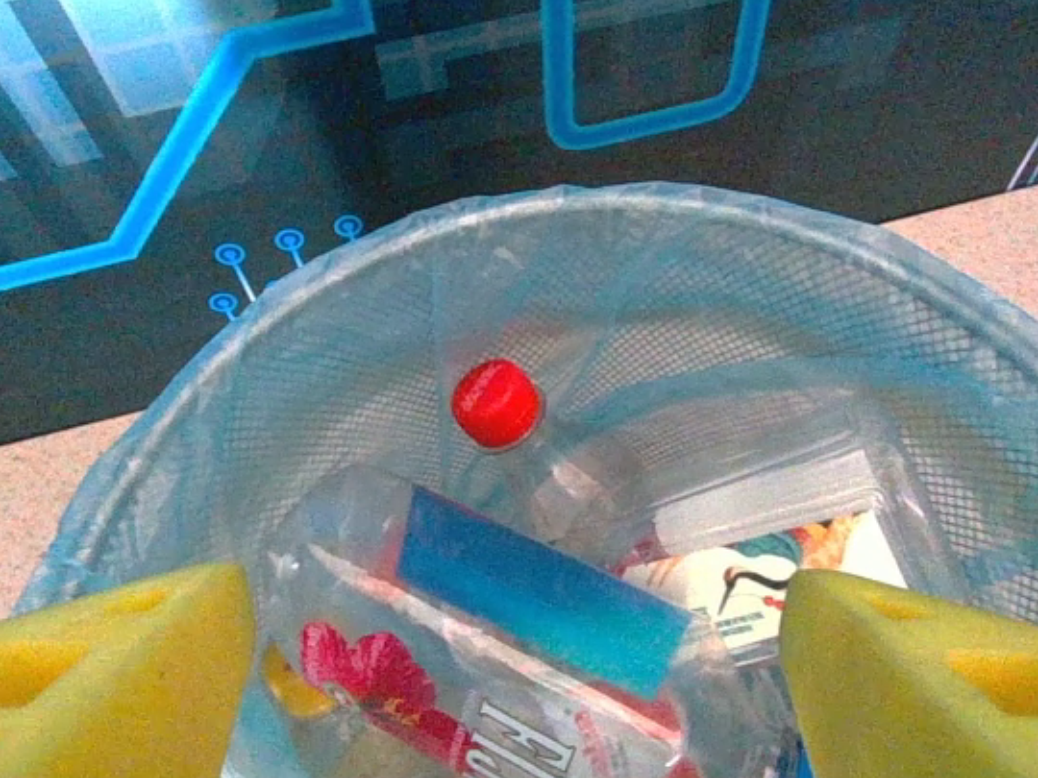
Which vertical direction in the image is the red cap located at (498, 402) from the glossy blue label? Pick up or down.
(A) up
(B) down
A
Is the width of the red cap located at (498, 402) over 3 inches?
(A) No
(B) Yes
A
